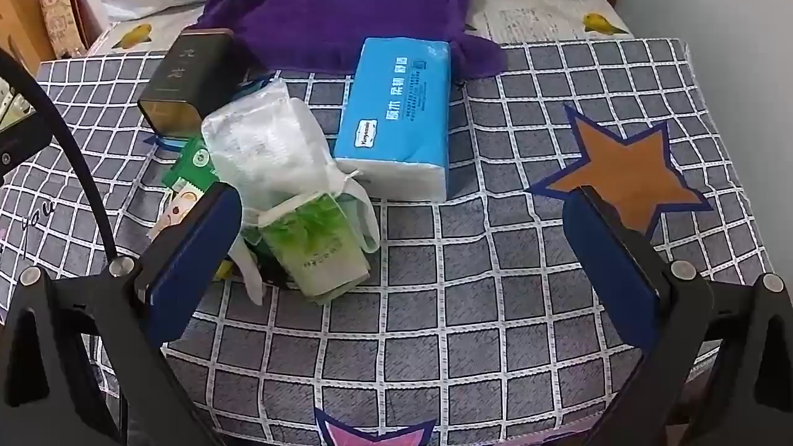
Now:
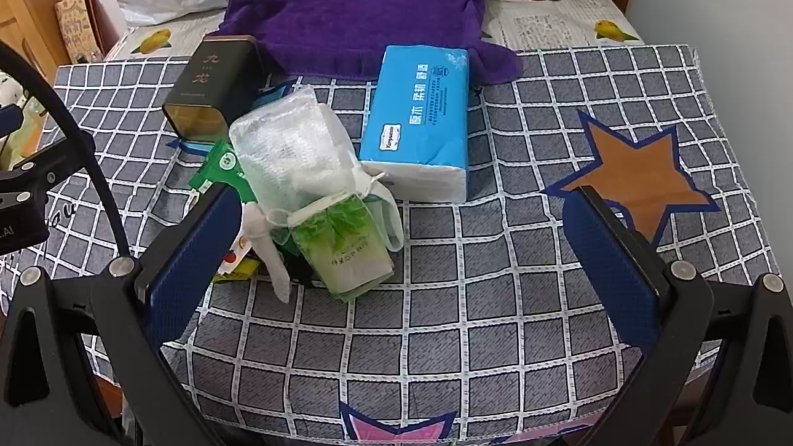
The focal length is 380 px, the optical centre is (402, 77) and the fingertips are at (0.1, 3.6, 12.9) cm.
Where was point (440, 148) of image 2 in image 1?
[418, 145]
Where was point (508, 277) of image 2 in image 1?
[489, 281]
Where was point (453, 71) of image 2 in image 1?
[434, 65]
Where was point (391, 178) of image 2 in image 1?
[367, 175]
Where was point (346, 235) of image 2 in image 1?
[319, 236]
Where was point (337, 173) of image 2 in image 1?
[309, 171]
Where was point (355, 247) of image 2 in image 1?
[328, 249]
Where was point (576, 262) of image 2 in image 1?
[567, 264]
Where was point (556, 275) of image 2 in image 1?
[540, 278]
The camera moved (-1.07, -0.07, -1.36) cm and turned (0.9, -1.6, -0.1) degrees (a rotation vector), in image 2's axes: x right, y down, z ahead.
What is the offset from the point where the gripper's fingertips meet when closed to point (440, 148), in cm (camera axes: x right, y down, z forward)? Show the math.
In image 1: (418, 145)
Lens distortion: too large to triangulate
Estimated depth ≈ 30.1 cm
Right of the camera = (x − centre x) × depth / focal length = (440 − 402) × 30.1 / 380 = 3.0 cm
Down from the camera = (y − centre y) × depth / focal length = (148 − 77) × 30.1 / 380 = 5.6 cm
Offset = (right, down, depth) − fingertips = (3.0, 5.6, 30.1) − (0.1, 3.6, 12.9) = (2.9, 2.0, 17.2) cm
Between the fingers? no
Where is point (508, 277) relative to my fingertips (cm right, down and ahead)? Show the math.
In image 1: (489, 281)
Lens distortion: too large to triangulate
Estimated depth ≈ 24.8 cm
Right of the camera ≈ 7.9 cm
Down from the camera ≈ 15.0 cm
Offset = (right, down, depth) − fingertips = (7.9, 15.0, 24.8) − (0.1, 3.6, 12.9) = (7.8, 11.4, 11.9) cm
Between the fingers? no
